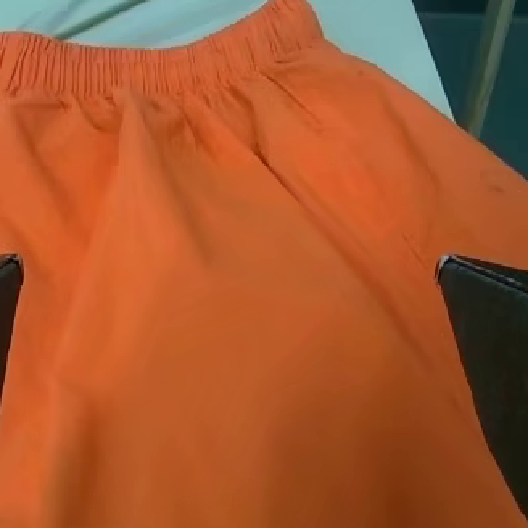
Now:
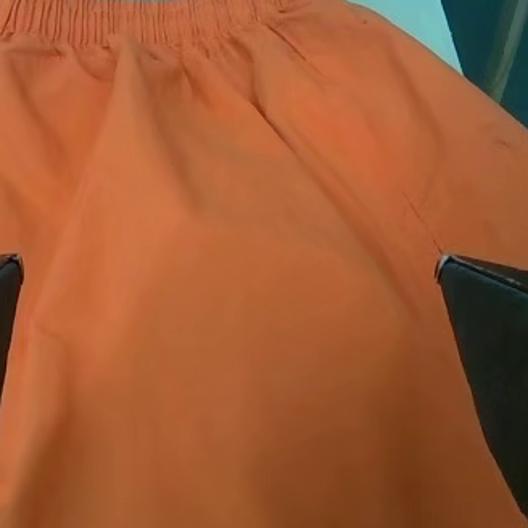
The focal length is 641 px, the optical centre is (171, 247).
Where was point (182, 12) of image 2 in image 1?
[182, 62]
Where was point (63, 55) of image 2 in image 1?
[68, 107]
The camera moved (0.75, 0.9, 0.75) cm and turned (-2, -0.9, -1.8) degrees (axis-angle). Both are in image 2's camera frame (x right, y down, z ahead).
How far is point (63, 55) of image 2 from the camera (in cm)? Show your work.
In image 1: (68, 107)
Lens distortion: small
With the camera's turn undone = (68, 107) rotated by (2, 0.9, 1.8) degrees = (82, 81)
Parallax in y = 81 - 55 = 26 px
Pixels from centre = 81 - 247 = -166 px
Depth = (focal length × move down - pixels from centre × move ahead) / parallax = (641 × 0.9 - (-166) × 0.75) / 26 = (576.9 - (-124.5)) / 26 = 701.4 / 26 = 27.0 cm
